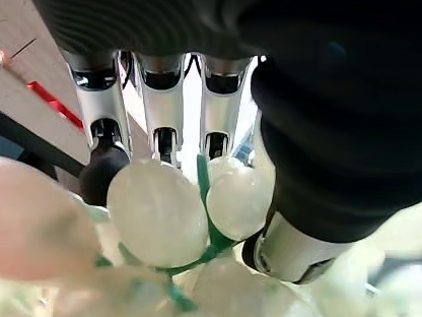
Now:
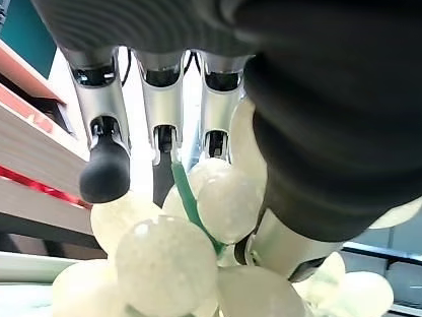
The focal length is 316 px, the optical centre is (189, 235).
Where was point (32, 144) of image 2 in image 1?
hidden
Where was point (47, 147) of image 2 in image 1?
hidden
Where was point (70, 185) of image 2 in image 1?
hidden
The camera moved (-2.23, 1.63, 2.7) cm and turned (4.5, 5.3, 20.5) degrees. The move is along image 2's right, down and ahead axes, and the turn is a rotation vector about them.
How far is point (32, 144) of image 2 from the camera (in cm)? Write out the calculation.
Match in image 1: hidden, so can't triangulate
Estimated depth ≈ 36.7 cm
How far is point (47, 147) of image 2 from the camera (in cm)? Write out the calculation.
Match in image 1: hidden, so can't triangulate
Estimated depth ≈ 38.5 cm
